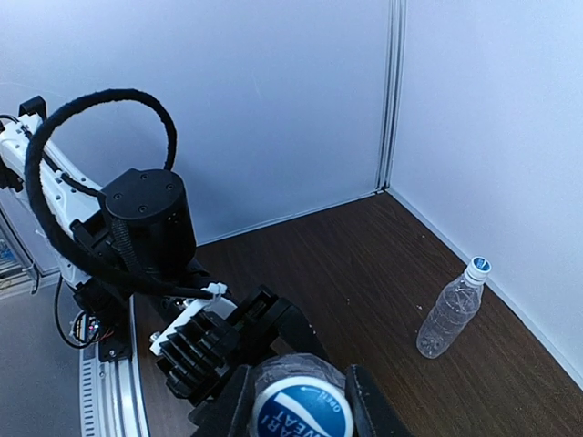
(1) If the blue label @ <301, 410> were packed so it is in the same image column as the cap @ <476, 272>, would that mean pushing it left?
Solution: No
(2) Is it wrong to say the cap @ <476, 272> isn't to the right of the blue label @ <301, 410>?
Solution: Yes
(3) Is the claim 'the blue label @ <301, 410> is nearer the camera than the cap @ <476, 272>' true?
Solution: Yes
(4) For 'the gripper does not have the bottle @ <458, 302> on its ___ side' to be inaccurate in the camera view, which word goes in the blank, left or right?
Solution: Right
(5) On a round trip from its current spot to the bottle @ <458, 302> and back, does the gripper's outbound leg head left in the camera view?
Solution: No
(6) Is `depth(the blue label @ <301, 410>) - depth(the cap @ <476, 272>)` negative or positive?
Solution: Negative
